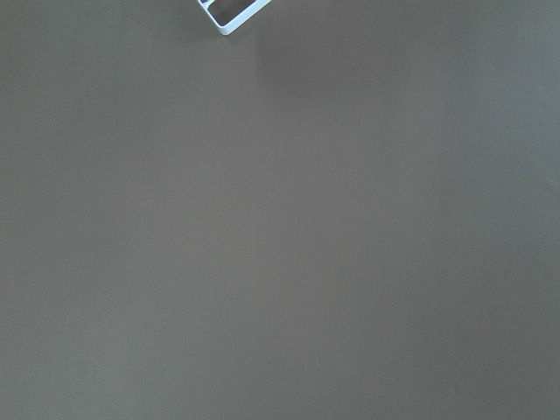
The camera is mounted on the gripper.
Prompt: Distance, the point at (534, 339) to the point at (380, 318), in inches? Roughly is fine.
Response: around 5 inches

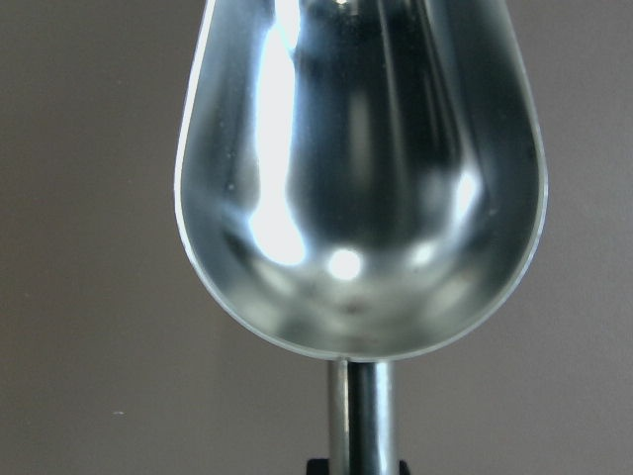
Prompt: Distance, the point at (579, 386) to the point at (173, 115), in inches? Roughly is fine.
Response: around 11 inches

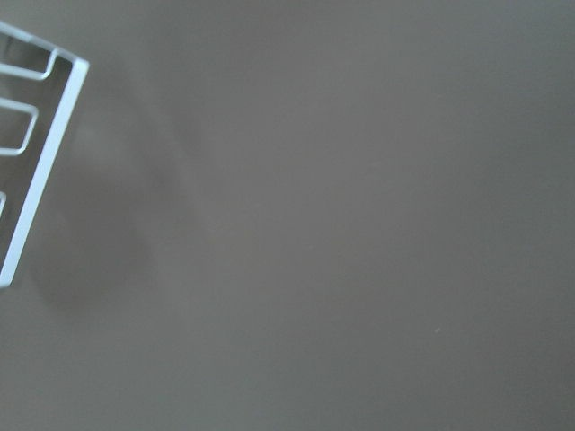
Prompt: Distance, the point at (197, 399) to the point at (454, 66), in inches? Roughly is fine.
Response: around 12 inches

